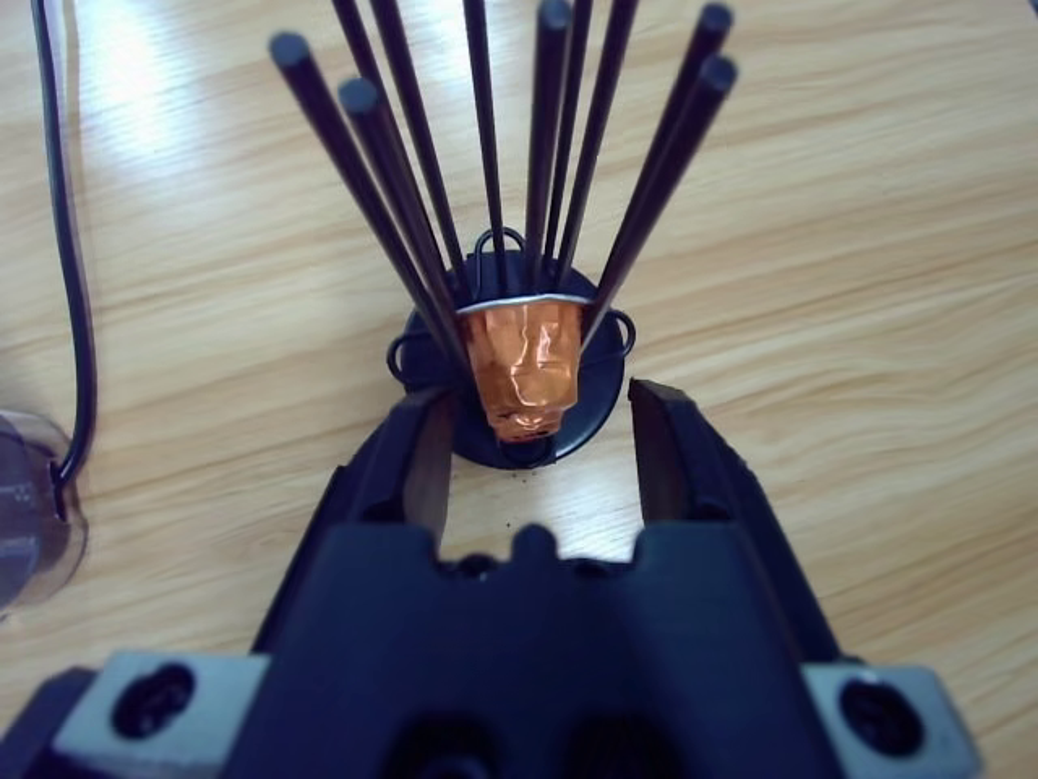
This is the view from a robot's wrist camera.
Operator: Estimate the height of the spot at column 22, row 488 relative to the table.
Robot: roughly 2.4 centimeters
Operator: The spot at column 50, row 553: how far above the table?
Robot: roughly 1.7 centimeters
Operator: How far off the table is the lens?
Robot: roughly 23.7 centimeters
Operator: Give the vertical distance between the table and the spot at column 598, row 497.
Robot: roughly 0.0 centimeters
